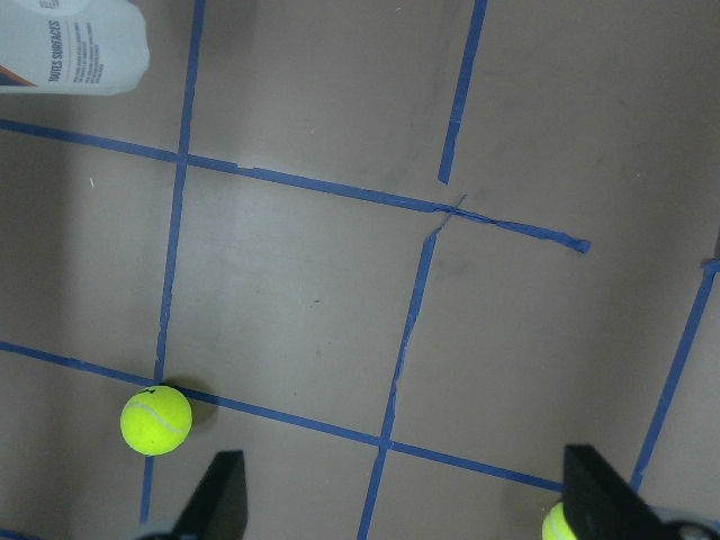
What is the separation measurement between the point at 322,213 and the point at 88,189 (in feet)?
0.766

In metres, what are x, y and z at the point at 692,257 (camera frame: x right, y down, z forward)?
(0.277, -0.013, 0.436)

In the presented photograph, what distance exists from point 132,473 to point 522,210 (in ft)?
1.566

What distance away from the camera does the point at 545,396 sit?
47.4 cm

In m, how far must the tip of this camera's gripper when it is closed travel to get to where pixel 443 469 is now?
0.370

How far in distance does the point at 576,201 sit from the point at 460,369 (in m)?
0.179

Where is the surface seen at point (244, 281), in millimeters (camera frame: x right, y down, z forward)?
(-111, 9, 499)

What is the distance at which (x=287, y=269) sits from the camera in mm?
490

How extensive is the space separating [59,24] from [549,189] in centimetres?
37.9

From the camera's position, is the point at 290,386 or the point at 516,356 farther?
the point at 290,386

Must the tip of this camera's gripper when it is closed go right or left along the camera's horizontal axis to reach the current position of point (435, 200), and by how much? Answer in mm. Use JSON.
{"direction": "right", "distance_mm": 53}

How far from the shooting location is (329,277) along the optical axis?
19.12 inches

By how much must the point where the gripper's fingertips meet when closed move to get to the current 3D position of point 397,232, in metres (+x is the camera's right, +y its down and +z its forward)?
(0.020, -0.093, 0.309)

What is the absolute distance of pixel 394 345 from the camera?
0.487 m

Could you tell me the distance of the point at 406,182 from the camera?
0.461 meters

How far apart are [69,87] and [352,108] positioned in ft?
0.715

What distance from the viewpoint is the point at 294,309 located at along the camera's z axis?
0.496 meters

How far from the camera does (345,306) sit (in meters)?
0.488

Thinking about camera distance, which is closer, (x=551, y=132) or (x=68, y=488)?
(x=551, y=132)

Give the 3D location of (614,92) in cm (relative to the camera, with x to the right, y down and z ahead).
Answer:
(20.6, -14.6, 42.4)

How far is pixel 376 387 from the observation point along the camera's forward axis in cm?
49.6

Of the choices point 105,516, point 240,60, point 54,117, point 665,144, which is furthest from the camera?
point 105,516

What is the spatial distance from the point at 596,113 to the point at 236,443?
0.453 meters

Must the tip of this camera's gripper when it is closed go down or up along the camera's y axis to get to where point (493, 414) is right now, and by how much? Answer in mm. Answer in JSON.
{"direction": "down", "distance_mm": 74}

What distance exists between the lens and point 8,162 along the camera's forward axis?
20.29 inches

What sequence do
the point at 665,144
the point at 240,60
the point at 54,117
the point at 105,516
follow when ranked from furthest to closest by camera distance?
1. the point at 105,516
2. the point at 54,117
3. the point at 240,60
4. the point at 665,144

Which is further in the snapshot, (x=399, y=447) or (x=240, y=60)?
(x=399, y=447)
